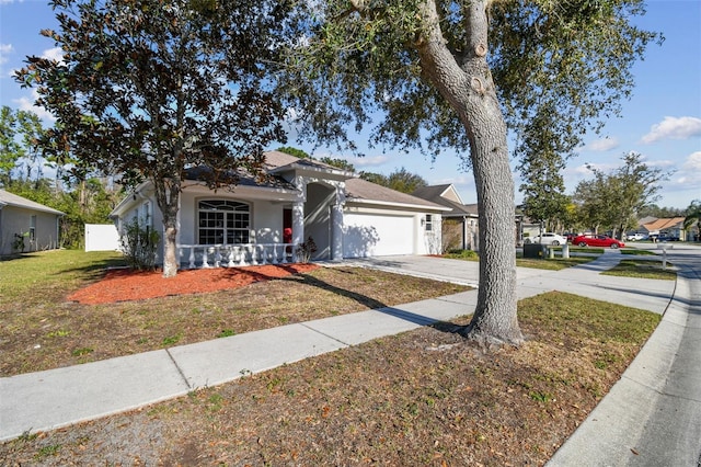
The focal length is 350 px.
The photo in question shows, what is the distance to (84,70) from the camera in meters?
7.52

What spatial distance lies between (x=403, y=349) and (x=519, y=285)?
6.76 meters

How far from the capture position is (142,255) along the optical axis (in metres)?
11.5

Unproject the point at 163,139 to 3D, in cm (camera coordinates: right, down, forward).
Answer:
(-445, -223, 843)

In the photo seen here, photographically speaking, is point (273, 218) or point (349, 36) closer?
point (349, 36)

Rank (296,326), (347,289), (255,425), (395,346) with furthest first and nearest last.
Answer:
(347,289)
(296,326)
(395,346)
(255,425)

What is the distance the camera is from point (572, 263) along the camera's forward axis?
1692 cm

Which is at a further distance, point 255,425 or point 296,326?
point 296,326

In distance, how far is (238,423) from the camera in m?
3.07

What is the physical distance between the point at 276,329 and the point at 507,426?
12.4 ft

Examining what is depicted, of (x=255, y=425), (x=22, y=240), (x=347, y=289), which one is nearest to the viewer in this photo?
(x=255, y=425)

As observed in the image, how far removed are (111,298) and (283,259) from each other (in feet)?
21.3

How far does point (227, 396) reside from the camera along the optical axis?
3551 millimetres

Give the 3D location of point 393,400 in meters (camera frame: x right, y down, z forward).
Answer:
(0.42, 1.64, 3.47)

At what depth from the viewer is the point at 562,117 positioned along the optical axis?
859 cm

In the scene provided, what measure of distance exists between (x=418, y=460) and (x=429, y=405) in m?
0.81

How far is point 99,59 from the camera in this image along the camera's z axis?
7.52m

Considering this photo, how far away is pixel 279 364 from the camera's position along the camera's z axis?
171 inches

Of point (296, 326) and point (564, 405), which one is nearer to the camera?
point (564, 405)

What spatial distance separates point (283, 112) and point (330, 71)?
10.3 feet

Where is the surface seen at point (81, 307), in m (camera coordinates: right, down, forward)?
(-5.30, 1.46, 6.97)

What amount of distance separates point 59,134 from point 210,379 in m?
7.54

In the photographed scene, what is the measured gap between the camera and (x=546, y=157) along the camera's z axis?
359 inches
